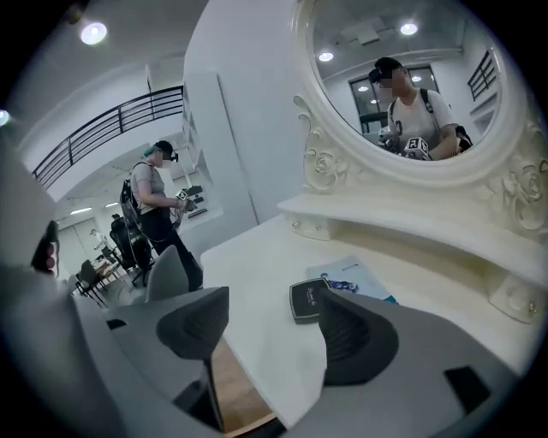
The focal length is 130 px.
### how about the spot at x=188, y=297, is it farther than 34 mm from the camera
Yes

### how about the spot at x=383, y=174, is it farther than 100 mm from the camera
Yes

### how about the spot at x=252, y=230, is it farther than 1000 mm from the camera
No

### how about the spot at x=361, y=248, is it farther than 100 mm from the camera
Yes

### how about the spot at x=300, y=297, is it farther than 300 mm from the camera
No

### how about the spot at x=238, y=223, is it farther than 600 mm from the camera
Yes

